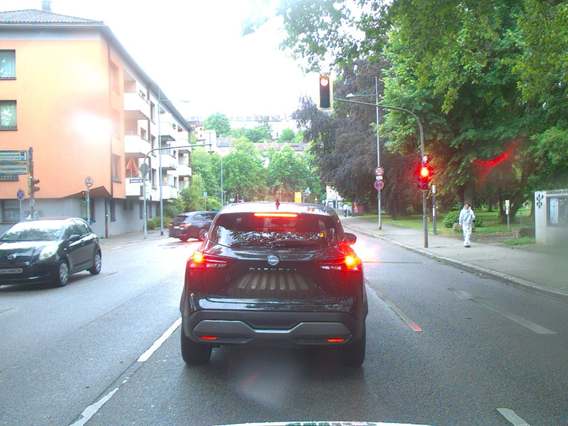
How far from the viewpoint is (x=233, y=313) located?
16.7ft

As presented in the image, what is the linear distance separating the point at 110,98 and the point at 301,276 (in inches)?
1298

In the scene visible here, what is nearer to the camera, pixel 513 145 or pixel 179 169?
pixel 513 145

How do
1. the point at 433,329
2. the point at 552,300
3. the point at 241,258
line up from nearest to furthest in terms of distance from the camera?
the point at 241,258
the point at 433,329
the point at 552,300

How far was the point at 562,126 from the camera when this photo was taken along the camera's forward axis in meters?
28.4

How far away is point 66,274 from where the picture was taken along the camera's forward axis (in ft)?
42.3

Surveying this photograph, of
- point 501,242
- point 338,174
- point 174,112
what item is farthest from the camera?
point 174,112

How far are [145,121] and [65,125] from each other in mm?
13188

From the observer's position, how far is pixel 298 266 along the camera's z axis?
5.10 m

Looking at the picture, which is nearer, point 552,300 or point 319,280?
point 319,280

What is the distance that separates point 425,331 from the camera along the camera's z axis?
7.41 m

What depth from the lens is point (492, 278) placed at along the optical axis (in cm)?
1347

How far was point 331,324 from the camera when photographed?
5076 millimetres

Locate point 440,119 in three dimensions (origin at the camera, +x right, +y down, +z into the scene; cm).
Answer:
(891, -508, 3247)

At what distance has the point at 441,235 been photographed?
29216 mm

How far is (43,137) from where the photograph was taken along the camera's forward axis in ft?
110

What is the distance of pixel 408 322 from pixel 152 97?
148 feet

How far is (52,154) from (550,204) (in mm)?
26730

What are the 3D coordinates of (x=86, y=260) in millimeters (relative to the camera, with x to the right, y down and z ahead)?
(-4405, 1013, 12929)

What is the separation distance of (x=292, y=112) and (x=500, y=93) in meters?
35.1

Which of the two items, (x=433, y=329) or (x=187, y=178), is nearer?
(x=433, y=329)

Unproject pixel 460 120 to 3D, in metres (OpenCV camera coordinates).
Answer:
(10.41, -5.15, 33.37)

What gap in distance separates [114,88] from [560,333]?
34558mm
